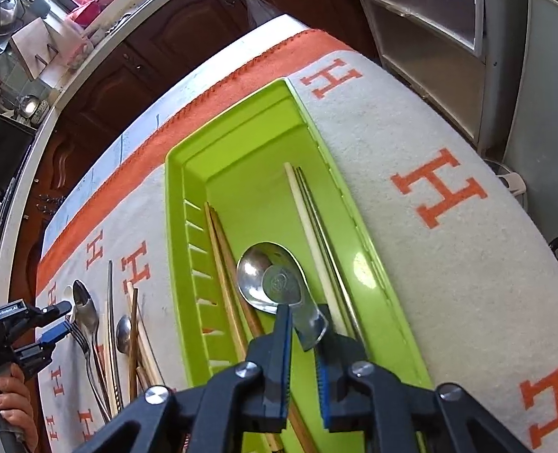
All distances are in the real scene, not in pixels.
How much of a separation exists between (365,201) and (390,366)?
0.102 m

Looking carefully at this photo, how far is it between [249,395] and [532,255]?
161 millimetres

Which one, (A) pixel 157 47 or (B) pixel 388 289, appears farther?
(A) pixel 157 47

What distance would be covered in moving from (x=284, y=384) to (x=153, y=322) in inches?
7.74

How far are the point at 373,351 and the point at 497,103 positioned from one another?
0.685m

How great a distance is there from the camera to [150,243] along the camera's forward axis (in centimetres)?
26.8

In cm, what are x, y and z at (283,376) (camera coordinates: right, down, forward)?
(0.1, 4.3, 7.5)

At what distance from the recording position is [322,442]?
0.130 meters

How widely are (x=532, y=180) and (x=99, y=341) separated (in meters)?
0.869

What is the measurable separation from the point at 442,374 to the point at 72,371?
16.15 inches

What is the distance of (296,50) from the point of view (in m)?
0.284

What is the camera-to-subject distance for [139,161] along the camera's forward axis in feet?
1.133

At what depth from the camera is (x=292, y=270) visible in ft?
0.573

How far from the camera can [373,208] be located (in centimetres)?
17.5

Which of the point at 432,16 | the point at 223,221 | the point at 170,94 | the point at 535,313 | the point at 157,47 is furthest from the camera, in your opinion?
the point at 157,47

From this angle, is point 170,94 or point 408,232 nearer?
point 408,232

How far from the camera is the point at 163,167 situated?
308 millimetres

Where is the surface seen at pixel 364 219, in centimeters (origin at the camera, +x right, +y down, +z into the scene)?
(5.3, -0.5, 17.5)

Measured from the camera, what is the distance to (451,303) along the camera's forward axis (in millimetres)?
132

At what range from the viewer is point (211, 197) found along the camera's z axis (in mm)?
243

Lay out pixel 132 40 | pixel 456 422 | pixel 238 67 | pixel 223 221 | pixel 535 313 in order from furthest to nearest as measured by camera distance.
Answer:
pixel 132 40 > pixel 238 67 > pixel 223 221 > pixel 535 313 > pixel 456 422

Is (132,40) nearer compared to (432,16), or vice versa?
(432,16)

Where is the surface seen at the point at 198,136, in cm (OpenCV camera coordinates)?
(-6.6, -7.3, 22.2)
